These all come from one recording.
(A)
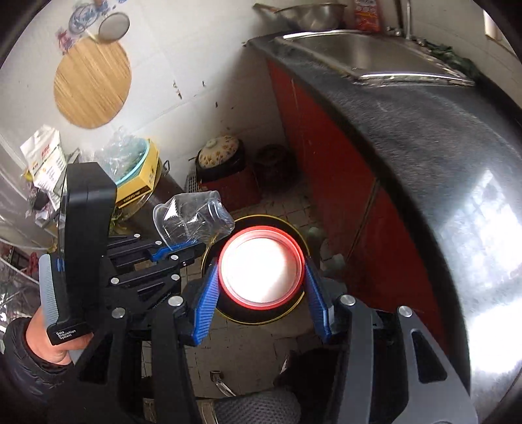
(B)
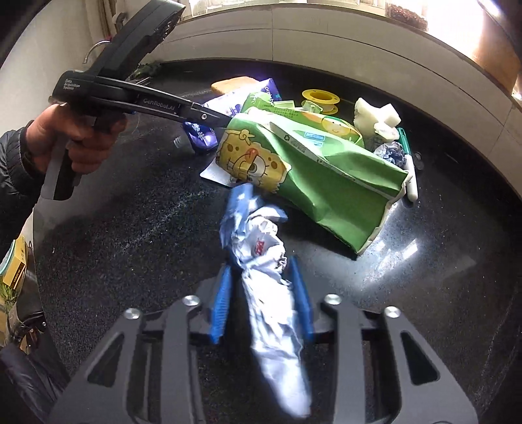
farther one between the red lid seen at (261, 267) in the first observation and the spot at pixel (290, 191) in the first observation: spot at pixel (290, 191) in the first observation
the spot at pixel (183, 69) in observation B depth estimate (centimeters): 45.0
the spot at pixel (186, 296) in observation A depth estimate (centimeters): 8.1
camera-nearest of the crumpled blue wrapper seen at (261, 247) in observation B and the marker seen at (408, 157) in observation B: crumpled blue wrapper
